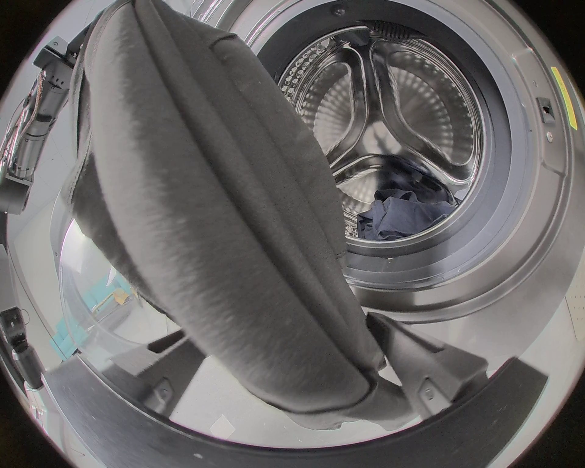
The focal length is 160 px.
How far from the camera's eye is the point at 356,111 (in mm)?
298

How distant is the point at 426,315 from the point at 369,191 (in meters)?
0.346

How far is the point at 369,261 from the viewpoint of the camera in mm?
210

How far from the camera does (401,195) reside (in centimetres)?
33.6

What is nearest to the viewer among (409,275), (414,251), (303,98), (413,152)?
(409,275)

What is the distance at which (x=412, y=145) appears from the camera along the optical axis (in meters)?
0.276

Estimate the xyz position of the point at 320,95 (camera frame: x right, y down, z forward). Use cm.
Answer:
(7.3, -36.3, 33.3)

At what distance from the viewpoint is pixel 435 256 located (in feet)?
0.436

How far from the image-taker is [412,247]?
18.5cm

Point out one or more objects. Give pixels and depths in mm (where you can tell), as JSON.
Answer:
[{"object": "dark navy garment", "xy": [402, 217], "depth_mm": 245}, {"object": "dark grey garment", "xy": [206, 213]}]

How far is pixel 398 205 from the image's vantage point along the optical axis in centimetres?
25.4

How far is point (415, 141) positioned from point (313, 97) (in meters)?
0.281

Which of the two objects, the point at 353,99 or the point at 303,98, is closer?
the point at 353,99

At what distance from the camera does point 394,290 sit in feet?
0.541

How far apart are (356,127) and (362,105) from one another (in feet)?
0.174

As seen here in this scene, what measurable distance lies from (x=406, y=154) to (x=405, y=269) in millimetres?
296

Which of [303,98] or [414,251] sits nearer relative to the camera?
[414,251]

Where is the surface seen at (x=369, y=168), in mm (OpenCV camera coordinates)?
(200, -168, 373)
